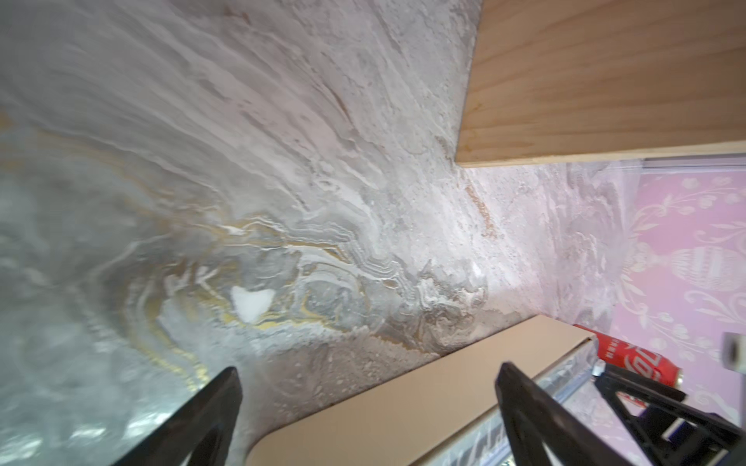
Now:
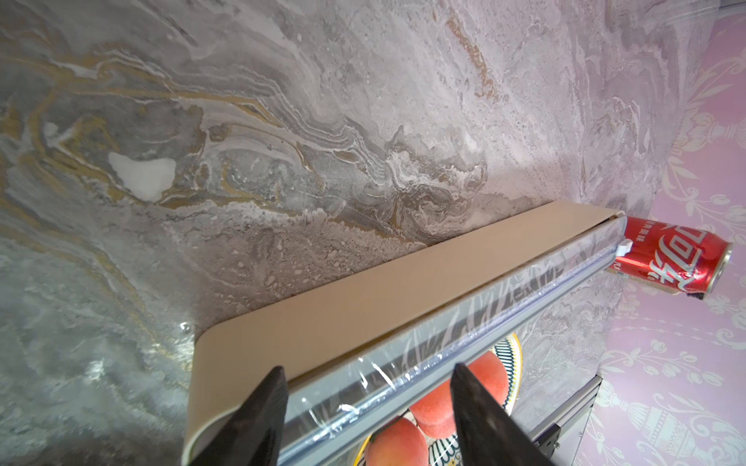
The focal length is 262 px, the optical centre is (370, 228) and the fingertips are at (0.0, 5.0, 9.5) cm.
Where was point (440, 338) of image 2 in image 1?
[467, 457]
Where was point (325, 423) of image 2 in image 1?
out of view
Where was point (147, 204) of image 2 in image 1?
[246, 325]
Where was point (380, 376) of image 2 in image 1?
out of view
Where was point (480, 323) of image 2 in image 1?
[495, 444]
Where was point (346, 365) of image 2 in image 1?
out of view
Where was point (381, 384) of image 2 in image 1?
out of view
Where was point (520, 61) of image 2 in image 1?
[512, 211]
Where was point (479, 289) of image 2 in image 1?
[492, 411]
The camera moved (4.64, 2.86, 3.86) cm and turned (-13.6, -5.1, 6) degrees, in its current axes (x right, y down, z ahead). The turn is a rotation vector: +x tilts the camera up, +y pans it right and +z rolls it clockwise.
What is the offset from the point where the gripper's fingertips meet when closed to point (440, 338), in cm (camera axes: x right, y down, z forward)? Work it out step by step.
Same point in image 1: (467, 457)
Lens distortion: small
Without the rotation = (467, 457) rotated by (13.6, 5.1, -6) degrees = (495, 360)
Disparity in x = 495 - 440 = 55 px
Pixels from centre = 495 - 370 = 125 px
Depth = (focal length × move right - pixels from centre × move ahead) / disparity = (262 × 4.64 - 125 × 3.86) / 55 = (1215.68 - 482.5) / 55 = 733.18 / 55 = 13.3 cm
Right of the camera ≈ 3.6 cm
Down from the camera ≈ 5.2 cm
From the fingertips = (right, down, depth) - fingertips = (3.6, 5.2, 13.3) - (0.0, 5.0, 9.5) = (3.6, 0.2, 3.8) cm
Between the fingers? no
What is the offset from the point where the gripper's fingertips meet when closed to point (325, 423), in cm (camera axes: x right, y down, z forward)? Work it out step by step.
Same point in image 1: out of view, so can't triangulate
Depth by eye ≈ 10.5 cm
Right of the camera ≈ -1.8 cm
Down from the camera ≈ 7.3 cm
From the fingertips = (right, down, depth) - fingertips = (-1.8, 7.3, 10.5) - (0.0, 5.0, 9.5) = (-1.8, 2.3, 1.0) cm
Between the fingers? no
